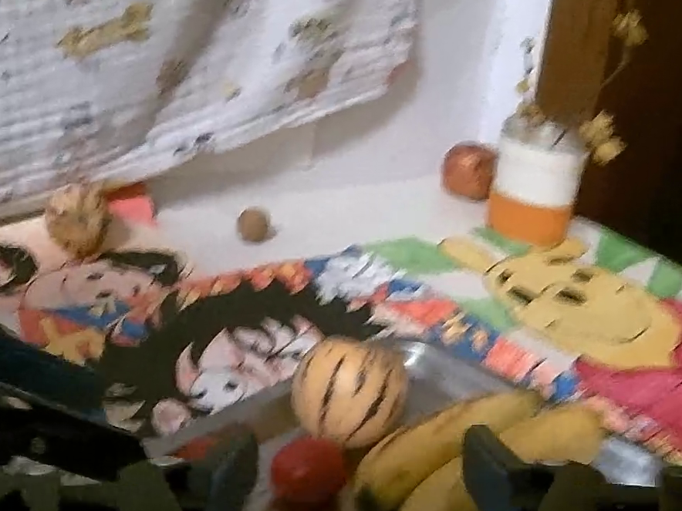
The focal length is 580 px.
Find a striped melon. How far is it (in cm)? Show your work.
Position in the image: (351, 388)
Edges: (297, 371), (401, 410)
Span in the image = √((401 - 297)² + (410 - 371)²) = 111 px
Physical span ≈ 4.9 cm
Distance = focal length × physical span / span in the image = 580 × 4.9 / 111 = 25.6 cm
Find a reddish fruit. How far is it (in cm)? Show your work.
Position in the image: (308, 472)
Edges: (271, 471), (346, 471)
Span in the image = 346 - 271 = 75 px
Physical span ≈ 3.1 cm
Distance = focal length × physical span / span in the image = 580 × 3.1 / 75 = 24.0 cm
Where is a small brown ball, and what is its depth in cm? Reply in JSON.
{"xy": [252, 224], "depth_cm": 44.3}
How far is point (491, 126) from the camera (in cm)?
63.1
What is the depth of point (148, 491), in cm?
8.5
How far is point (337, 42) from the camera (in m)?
0.461
